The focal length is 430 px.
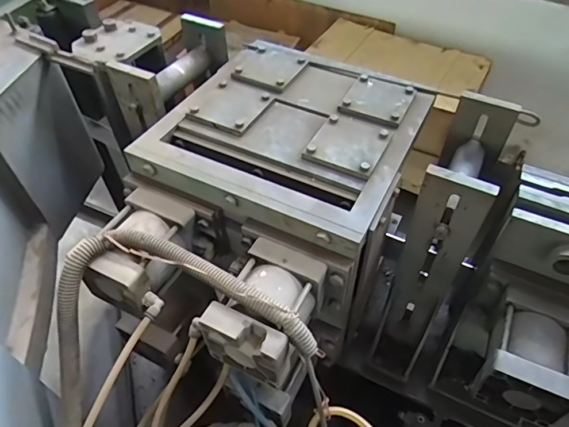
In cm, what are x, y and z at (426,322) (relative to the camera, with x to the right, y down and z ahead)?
(32.3, 24.9, 95.8)

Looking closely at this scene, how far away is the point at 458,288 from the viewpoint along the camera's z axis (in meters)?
1.08

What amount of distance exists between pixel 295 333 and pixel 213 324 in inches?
4.79

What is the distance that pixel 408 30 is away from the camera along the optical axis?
1.45 meters

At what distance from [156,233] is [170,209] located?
0.06 m

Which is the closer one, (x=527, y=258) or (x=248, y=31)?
(x=527, y=258)

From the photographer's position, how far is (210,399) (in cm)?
79.0

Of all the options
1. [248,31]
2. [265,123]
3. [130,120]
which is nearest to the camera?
[265,123]

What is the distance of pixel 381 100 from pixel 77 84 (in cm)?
88.8

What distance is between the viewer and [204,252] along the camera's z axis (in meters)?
0.81

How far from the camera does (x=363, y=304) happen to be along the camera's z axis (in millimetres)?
1038

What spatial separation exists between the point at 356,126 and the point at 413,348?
555 millimetres

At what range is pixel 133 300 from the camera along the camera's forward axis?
0.73 metres

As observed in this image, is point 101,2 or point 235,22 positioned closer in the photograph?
point 235,22

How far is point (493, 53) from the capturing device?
1264 mm

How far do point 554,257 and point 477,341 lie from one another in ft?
1.08

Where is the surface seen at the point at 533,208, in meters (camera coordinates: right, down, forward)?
(0.427, -0.008, 0.706)

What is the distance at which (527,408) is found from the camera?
0.69 meters

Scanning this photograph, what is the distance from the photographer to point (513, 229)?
71.2 cm

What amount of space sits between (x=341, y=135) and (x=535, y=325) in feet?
1.56

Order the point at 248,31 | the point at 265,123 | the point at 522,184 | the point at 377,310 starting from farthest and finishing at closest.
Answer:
the point at 248,31 > the point at 377,310 > the point at 265,123 > the point at 522,184

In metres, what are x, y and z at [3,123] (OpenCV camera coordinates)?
(-0.551, -0.178, 0.870)

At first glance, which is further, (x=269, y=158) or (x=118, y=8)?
(x=118, y=8)
